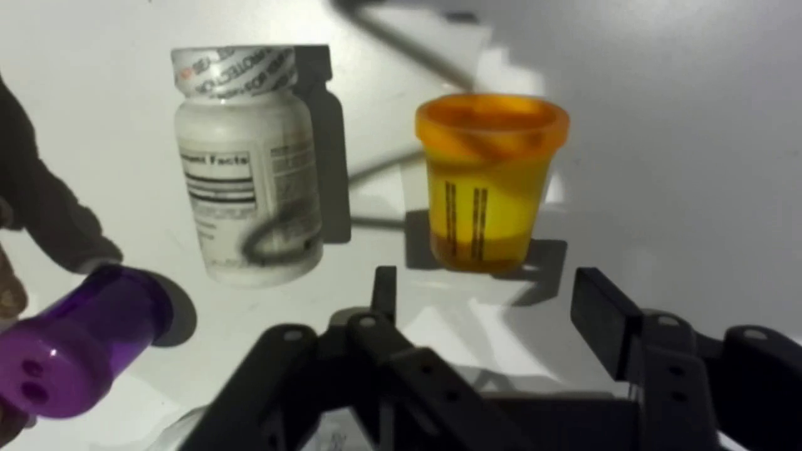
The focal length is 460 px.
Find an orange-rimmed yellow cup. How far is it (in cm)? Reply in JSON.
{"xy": [489, 194], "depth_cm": 14.5}
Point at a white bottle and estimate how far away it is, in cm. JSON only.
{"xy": [250, 188], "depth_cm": 14.9}
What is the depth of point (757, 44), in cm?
16.1
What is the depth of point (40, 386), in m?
0.180
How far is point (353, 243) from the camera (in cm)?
20.7
